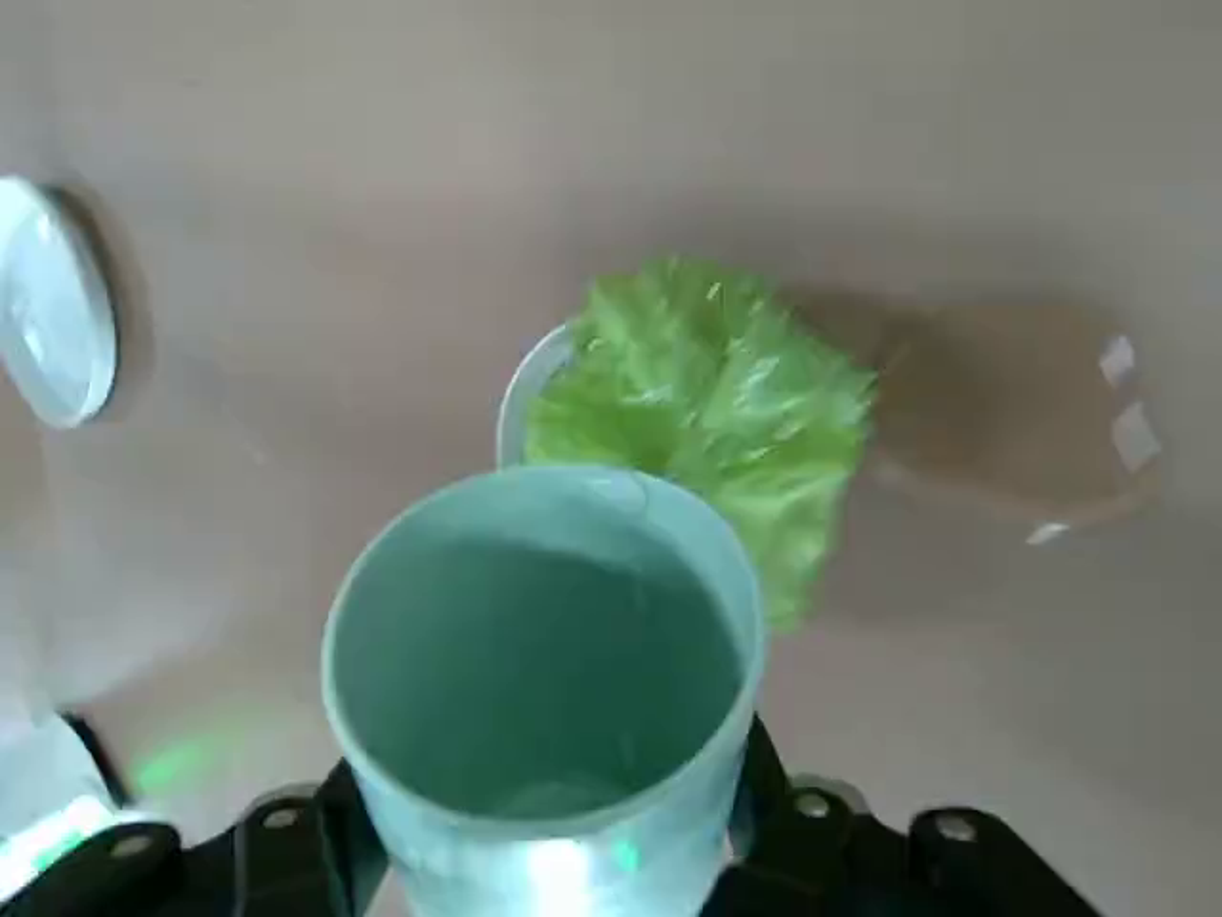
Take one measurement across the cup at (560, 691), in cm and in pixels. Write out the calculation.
Physical size ~ 6.1 cm
Edges: (323, 691), (757, 691)
Size in pixels = 757 - 323 = 434 px
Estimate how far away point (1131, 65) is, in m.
0.205
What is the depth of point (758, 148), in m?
0.264
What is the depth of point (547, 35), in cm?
29.9
